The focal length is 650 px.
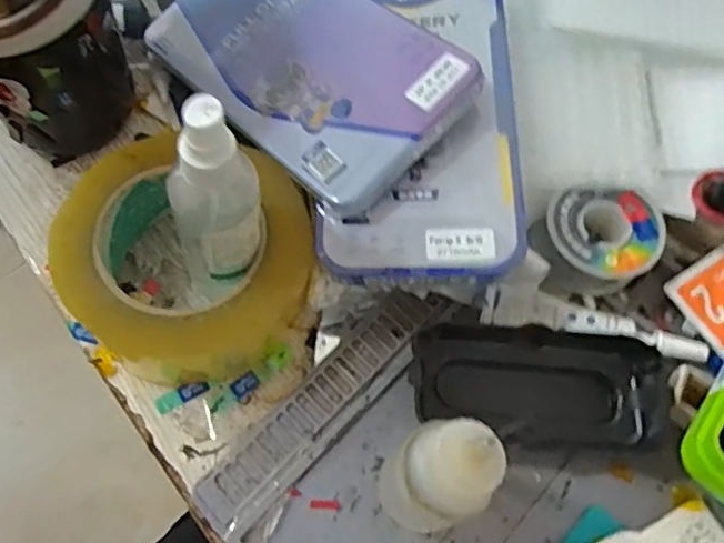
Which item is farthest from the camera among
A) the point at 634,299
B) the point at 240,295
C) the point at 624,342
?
the point at 634,299

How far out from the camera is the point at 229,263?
0.976 feet

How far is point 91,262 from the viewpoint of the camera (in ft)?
0.957

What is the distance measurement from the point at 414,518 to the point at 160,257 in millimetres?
180

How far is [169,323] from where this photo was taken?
0.290 metres

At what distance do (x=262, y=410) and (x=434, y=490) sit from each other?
4.38 inches

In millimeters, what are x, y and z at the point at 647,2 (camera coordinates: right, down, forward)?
(155, -148, 368)

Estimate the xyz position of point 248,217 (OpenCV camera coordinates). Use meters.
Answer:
(-0.048, -0.023, 0.271)

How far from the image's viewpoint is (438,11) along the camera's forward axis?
0.355 m

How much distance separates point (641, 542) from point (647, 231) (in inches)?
5.43

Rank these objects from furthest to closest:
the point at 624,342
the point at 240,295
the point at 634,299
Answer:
the point at 634,299
the point at 624,342
the point at 240,295

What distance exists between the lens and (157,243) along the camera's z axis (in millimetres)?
351

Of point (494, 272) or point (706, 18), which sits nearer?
point (494, 272)

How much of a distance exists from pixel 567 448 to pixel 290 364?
0.135 m

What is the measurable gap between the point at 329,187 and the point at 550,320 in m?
0.132

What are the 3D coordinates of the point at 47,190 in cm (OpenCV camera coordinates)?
(-18.2, -4.6, 35.5)

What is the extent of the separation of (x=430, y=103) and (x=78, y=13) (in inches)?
6.55

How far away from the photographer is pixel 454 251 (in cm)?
30.5

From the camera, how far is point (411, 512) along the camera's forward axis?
306 mm

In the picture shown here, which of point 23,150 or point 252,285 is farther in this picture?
point 23,150

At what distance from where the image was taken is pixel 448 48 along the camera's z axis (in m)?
0.316

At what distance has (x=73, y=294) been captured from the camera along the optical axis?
11.49 inches

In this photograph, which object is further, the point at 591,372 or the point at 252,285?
the point at 591,372
